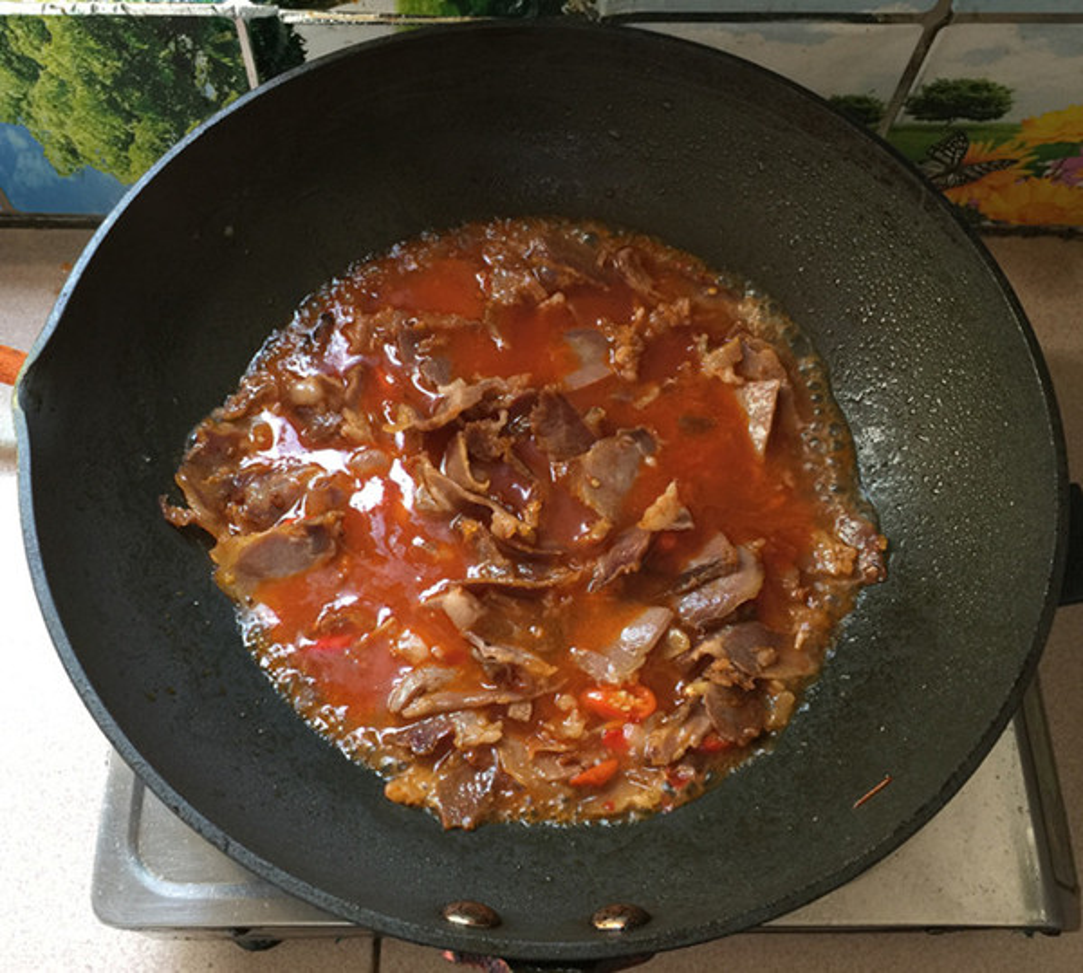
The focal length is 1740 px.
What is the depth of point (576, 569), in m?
0.582
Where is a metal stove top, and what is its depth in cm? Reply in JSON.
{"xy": [901, 889], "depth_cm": 55.8}
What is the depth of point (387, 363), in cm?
61.8
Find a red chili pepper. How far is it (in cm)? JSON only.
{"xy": [620, 703], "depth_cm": 56.6}
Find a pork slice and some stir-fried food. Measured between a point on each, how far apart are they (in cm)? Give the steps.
Pork slice: pixel (462, 701), depth ≈ 56.1 cm
Stir-fried food: pixel (536, 518), depth ≈ 58.6 cm
Gap in the image plane ≈ 6.3 cm
Depth gap = 58.6 - 56.1 = 2.5 cm
Straight-line distance = √(gap in the image plane² + depth gap²) = √(6.3² + 2.5²) = 6.8 cm
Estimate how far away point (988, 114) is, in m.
0.635
